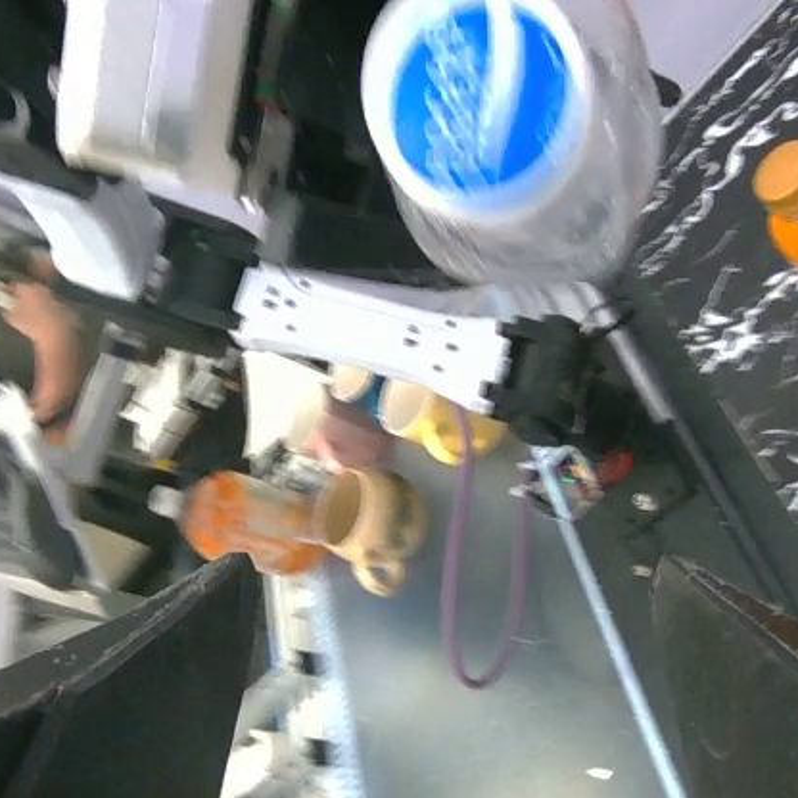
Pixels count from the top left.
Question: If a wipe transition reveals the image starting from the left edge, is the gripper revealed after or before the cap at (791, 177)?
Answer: before

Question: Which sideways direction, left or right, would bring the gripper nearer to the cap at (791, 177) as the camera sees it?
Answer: right

